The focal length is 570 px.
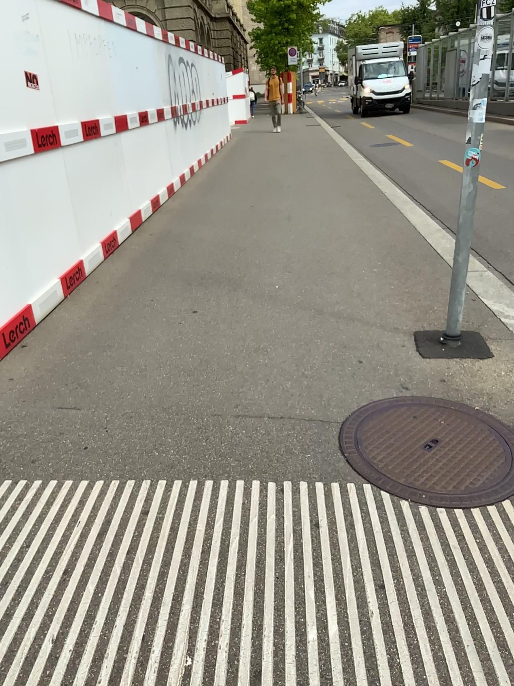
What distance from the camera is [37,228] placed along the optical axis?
12.3 ft

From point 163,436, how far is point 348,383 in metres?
0.96

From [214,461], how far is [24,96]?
2.67m

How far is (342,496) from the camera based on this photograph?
2.09 meters

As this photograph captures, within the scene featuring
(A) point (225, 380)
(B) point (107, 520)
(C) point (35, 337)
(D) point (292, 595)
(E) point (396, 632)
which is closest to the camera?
(E) point (396, 632)

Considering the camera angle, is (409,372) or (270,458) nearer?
(270,458)

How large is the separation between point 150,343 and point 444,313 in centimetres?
180

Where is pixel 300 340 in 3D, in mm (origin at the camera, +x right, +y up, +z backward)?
(242, 4, -3314)

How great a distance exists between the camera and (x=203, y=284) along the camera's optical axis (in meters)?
4.27

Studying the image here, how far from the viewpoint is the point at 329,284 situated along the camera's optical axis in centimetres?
416

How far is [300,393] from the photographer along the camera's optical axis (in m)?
2.76

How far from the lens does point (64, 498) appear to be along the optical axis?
2104 mm

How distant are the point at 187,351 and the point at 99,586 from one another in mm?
1655

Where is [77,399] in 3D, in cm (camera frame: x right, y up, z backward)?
(-87, -28, -277)

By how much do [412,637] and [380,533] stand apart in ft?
1.31

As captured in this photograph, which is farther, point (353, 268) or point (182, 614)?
point (353, 268)

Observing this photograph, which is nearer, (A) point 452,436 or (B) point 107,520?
(B) point 107,520

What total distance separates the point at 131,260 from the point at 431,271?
2474mm

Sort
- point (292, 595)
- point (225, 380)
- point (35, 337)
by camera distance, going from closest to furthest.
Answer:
1. point (292, 595)
2. point (225, 380)
3. point (35, 337)

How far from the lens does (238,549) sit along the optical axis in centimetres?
186

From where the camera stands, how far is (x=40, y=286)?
373 cm

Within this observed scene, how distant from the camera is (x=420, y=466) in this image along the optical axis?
88.1 inches

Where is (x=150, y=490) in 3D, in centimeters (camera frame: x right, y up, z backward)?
(-40, -56, -214)
